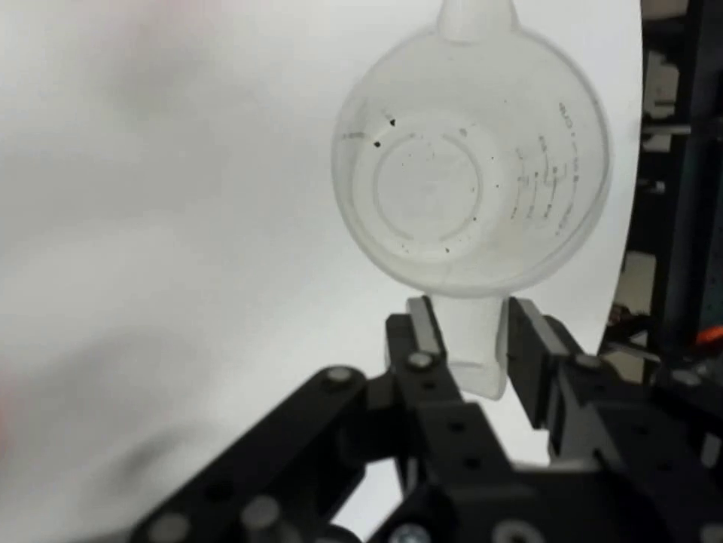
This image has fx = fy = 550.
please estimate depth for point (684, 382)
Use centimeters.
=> 12.0cm.
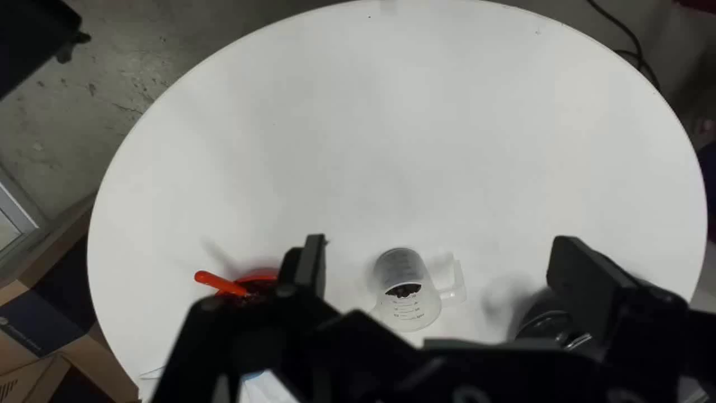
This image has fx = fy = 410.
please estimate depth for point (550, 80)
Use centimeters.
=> 47.4cm.
